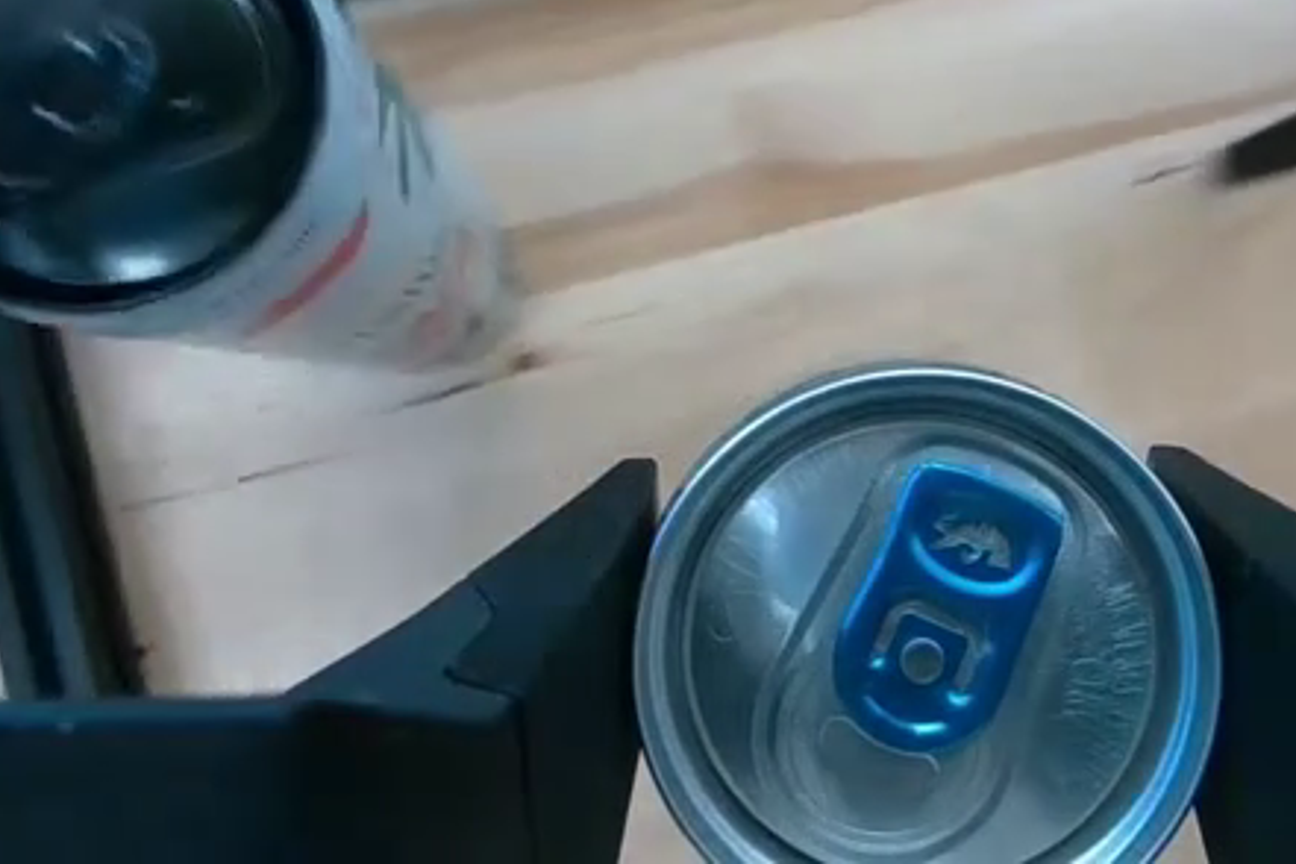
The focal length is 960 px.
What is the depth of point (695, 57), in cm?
27.6
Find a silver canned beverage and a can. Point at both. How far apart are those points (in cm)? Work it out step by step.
Silver canned beverage: pixel (927, 630), depth ≈ 8.4 cm
Can: pixel (142, 142), depth ≈ 11.2 cm
Gap across the image ≈ 10.2 cm
Depth gap = 11.2 - 8.4 = 2.8 cm
Total distance = sqrt(gap across the image^2 + depth gap^2) = sqrt(10.2^2 + 2.8^2) = 10.6 cm
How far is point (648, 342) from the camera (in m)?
0.268
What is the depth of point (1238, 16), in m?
0.304
